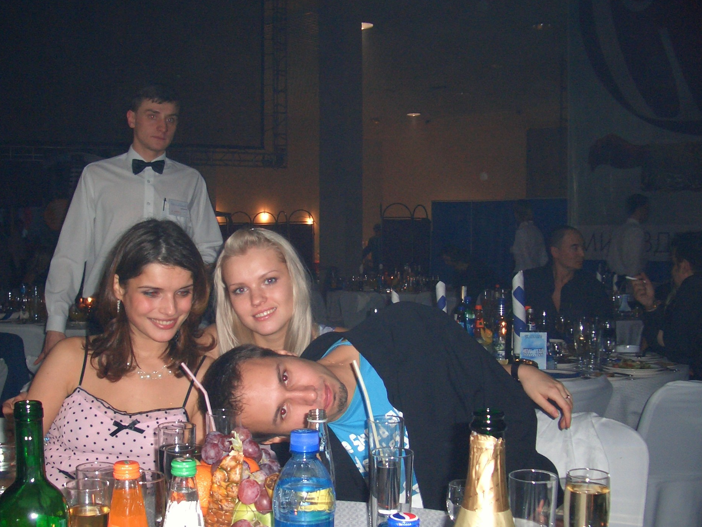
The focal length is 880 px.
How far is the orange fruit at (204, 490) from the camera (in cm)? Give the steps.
Opposite edges: (210, 465), (205, 518)
Physical size ~ 6.8 cm
Apparent size = sqrt((210 - 205)**2 + (518 - 465)**2) = 53 px
Depth = focal length * physical size / apparent size = 880 * 6.8 / 53 = 112.9 cm
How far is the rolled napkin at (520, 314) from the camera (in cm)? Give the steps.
Opposite edges: (519, 271), (519, 358)
Physical size ~ 34.3 cm
Apparent size = 358 - 271 = 87 px
Depth = focal length * physical size / apparent size = 880 * 34.3 / 87 = 346.9 cm
